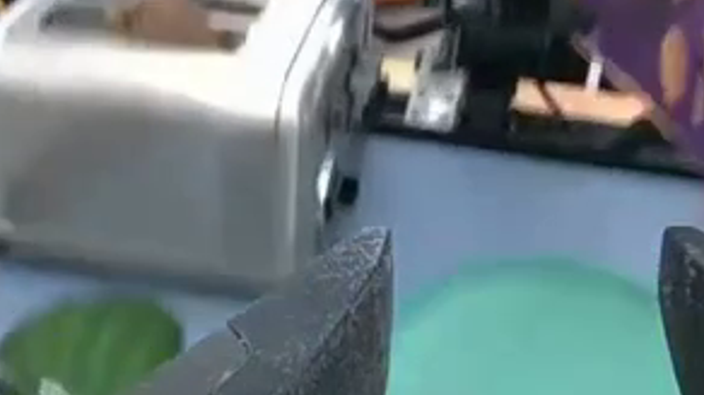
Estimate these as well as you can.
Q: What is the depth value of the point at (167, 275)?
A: 24.9 inches
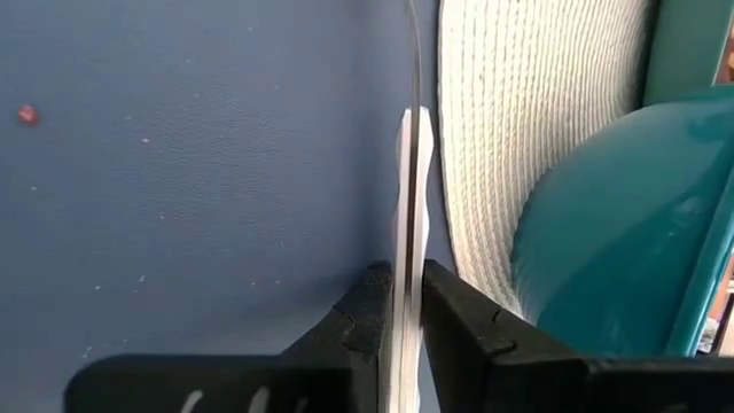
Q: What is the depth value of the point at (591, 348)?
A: 4.0 inches
